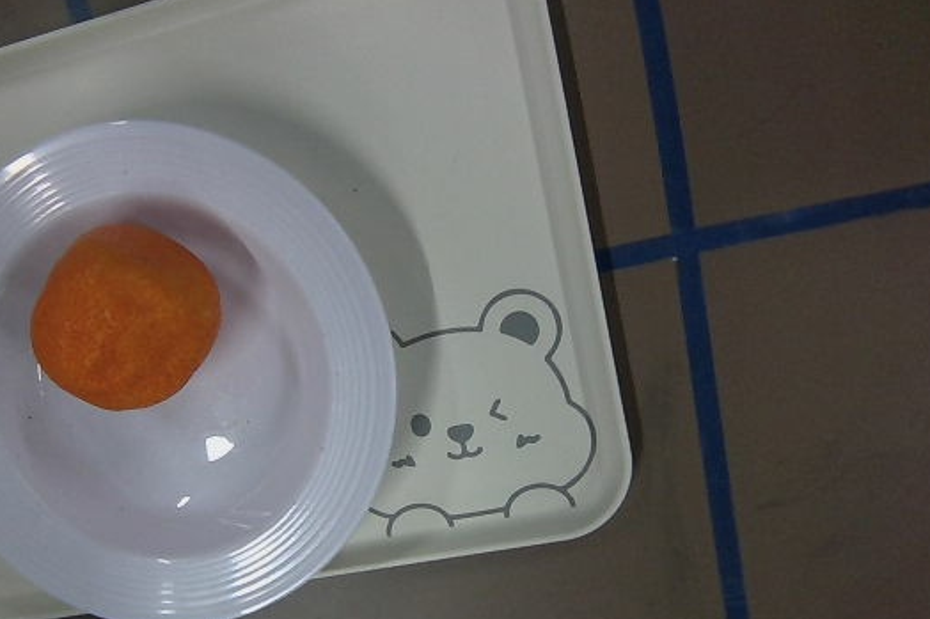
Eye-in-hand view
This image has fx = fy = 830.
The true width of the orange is 65 millimetres.
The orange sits 306 millimetres from the camera.
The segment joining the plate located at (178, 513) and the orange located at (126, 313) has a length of 131 millimetres.
